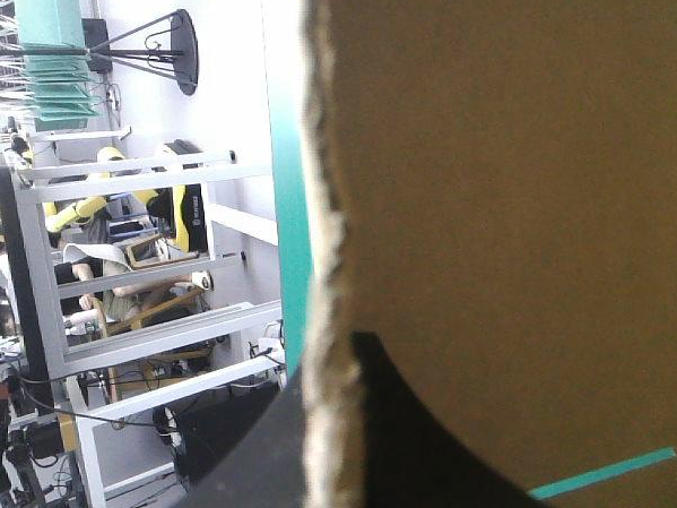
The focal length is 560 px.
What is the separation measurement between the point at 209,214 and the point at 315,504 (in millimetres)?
1971

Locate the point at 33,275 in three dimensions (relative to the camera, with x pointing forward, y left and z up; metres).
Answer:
(1.331, 0.718, -0.050)

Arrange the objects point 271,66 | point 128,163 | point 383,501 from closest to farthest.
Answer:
point 383,501, point 271,66, point 128,163

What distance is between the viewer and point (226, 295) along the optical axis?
216.2cm

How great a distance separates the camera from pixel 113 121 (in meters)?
2.790

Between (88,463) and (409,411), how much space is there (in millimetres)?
1606

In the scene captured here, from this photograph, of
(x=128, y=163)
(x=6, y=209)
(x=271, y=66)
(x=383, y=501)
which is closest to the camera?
(x=383, y=501)

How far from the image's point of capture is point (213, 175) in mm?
1495

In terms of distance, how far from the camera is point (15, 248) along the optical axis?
4.251 ft

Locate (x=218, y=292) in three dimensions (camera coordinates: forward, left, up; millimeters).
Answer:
(2222, 474, -152)

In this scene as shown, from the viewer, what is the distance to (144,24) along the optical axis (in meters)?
2.433

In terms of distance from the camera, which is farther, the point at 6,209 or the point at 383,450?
the point at 6,209

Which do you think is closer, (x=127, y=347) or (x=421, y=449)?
(x=421, y=449)

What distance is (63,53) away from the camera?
204.1 centimetres

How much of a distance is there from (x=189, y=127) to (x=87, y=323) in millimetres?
830

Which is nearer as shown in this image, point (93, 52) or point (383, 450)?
point (383, 450)

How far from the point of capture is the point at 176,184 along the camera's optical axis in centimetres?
145.5

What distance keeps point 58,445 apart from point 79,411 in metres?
0.162

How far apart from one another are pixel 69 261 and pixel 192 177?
0.984m

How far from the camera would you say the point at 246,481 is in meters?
0.069

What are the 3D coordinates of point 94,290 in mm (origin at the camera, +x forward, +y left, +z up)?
(1926, 832, -122)

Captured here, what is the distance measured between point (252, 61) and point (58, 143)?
134.2cm

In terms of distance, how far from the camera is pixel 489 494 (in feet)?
0.212
